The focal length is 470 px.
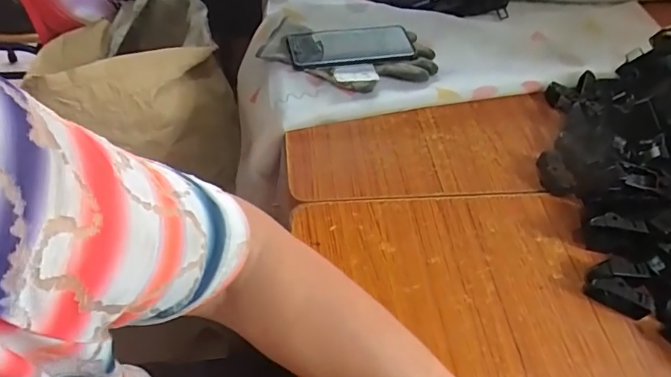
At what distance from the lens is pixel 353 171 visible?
1.614 feet

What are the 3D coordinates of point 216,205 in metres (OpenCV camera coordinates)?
(-0.072, 0.010, 0.284)

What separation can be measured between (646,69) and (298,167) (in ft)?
1.467

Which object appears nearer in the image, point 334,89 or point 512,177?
point 512,177

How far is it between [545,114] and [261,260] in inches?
17.38

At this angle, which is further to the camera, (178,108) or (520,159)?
(178,108)

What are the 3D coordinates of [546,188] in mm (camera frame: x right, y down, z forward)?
(224, 0, 496)

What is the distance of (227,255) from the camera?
28.1 centimetres

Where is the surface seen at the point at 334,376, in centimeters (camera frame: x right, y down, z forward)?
(-0.1, 12.2, 30.3)

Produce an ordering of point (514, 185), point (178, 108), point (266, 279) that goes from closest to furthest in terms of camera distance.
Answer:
point (266, 279), point (514, 185), point (178, 108)

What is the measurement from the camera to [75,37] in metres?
0.797

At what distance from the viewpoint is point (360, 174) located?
0.489m

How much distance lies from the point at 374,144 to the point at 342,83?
0.096 meters

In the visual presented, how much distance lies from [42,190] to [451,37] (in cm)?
56.4

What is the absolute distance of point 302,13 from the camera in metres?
0.628

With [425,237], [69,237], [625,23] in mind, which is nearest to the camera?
[69,237]

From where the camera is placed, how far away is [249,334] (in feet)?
1.040

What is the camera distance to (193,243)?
0.830 feet

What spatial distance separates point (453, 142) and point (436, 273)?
6.84 inches

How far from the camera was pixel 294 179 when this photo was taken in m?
0.489

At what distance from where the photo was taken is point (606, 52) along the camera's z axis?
25.82 inches

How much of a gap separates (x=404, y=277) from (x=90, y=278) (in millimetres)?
281
